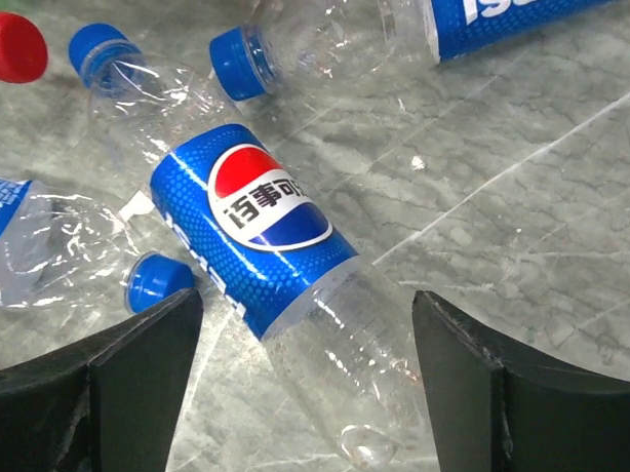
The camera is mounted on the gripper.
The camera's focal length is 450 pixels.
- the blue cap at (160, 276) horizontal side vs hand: left
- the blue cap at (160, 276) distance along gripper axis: 0.039 m
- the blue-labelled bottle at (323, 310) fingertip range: 0.013 m
